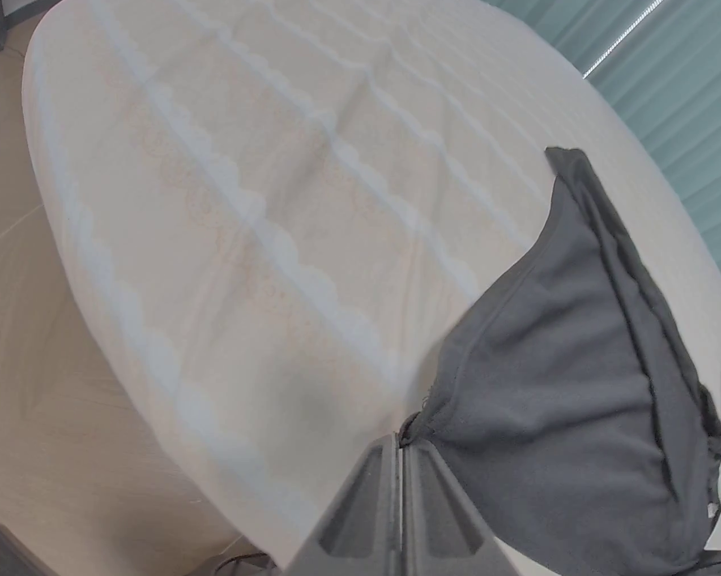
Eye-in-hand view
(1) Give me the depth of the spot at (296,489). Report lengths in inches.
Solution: 4.2
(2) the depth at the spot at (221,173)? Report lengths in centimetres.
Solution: 14.6
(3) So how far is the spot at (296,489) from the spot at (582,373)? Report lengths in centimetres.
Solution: 19.5
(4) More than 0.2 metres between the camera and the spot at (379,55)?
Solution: yes
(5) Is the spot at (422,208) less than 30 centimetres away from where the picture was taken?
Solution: yes
